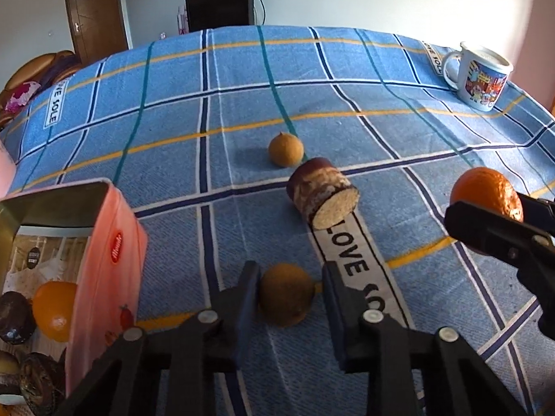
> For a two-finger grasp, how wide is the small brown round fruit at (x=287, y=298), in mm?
Close to 25 mm.
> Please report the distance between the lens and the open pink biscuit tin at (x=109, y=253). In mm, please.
Around 93 mm.
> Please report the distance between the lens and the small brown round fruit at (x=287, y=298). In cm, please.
Estimated at 10.1 cm.
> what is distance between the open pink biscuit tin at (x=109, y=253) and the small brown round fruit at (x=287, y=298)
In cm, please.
It comes to 8.4 cm.
